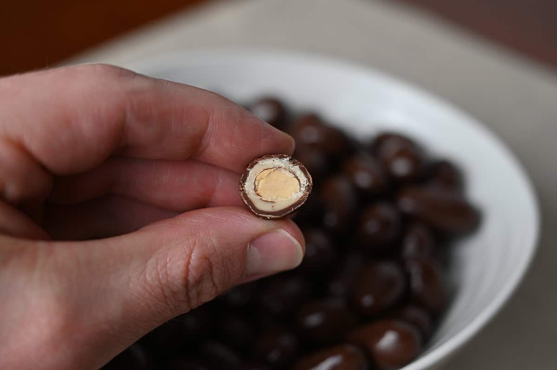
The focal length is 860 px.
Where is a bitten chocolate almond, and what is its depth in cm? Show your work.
Location: (275, 186)
Edge pixels: (240, 194), (311, 177)
Apparent size = sqrt((311 - 240)^2 + (194 - 177)^2) = 73 px
Physical size ≈ 1.7 cm
Distance = focal length * physical size / apparent size = 860 * 1.7 / 73 = 20.0 cm
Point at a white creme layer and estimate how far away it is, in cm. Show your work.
Location: (278, 202)
Edge pixels: (245, 192), (305, 175)
Apparent size = sqrt((305 - 245)^2 + (192 - 175)^2) = 62 px
Physical size ≈ 1.5 cm
Distance = focal length * physical size / apparent size = 860 * 1.5 / 62 = 20.8 cm
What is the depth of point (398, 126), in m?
0.300
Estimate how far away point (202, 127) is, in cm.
20.7
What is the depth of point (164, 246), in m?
0.182
